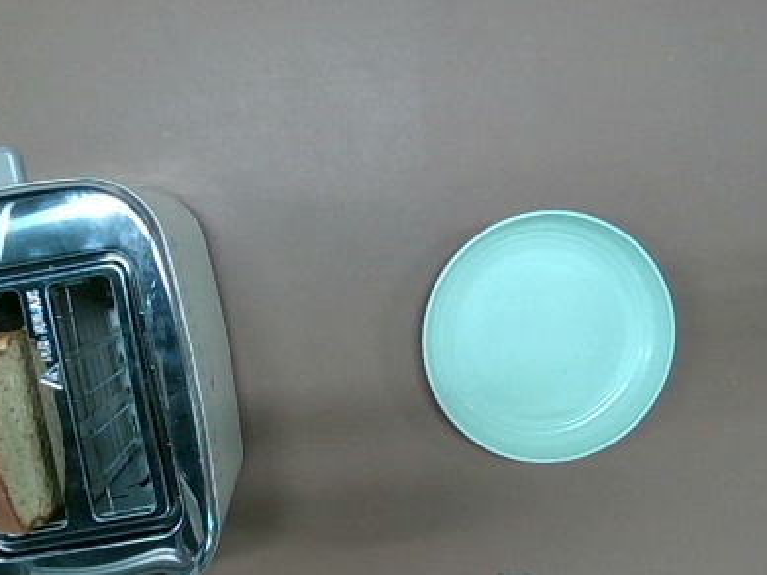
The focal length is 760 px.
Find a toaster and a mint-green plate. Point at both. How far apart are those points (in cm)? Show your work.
Toaster: pixel (95, 265), depth: about 41.8 cm
Mint-green plate: pixel (548, 314), depth: about 60.6 cm
Gap across the image: about 30.7 cm
Depth gap = 60.6 - 41.8 = 18.8 cm
Straight-line distance = sqrt(gap across the image^2 + depth gap^2) = sqrt(30.7^2 + 18.8^2) = 36.0 cm
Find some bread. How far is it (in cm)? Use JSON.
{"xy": [8, 454], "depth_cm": 39.6}
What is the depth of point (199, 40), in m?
0.586
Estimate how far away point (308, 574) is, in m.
0.630
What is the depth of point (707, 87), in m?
0.595
